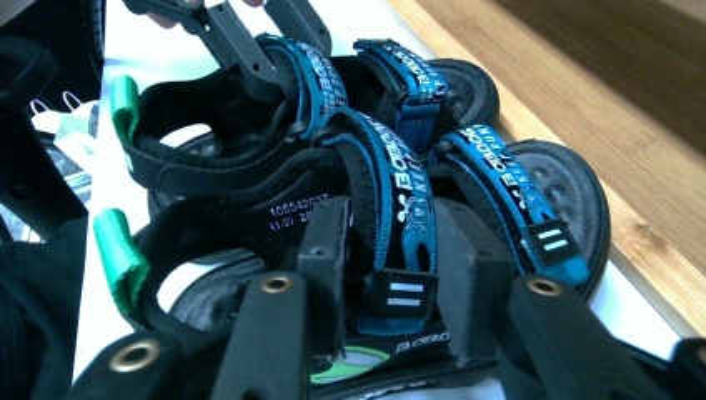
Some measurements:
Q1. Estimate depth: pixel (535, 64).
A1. approx. 234 mm

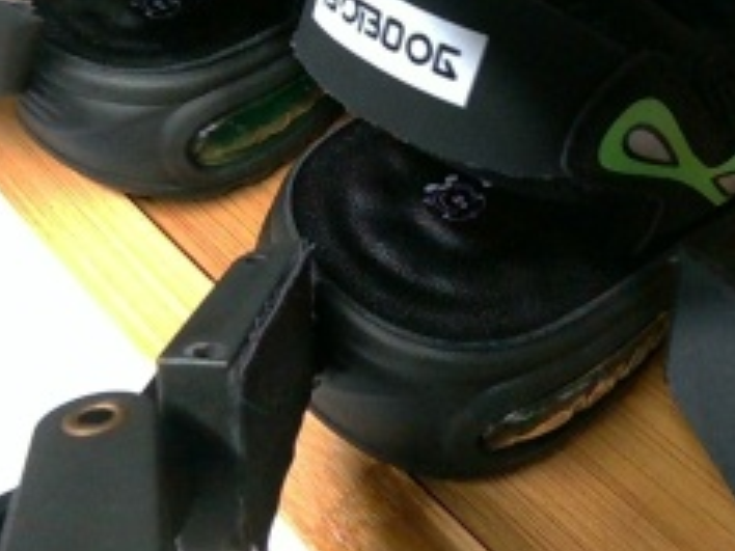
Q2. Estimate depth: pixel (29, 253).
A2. approx. 163 mm

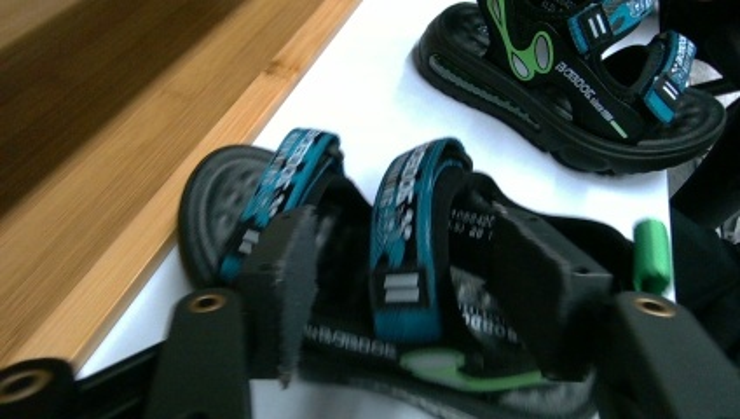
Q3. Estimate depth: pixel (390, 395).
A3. approx. 157 mm

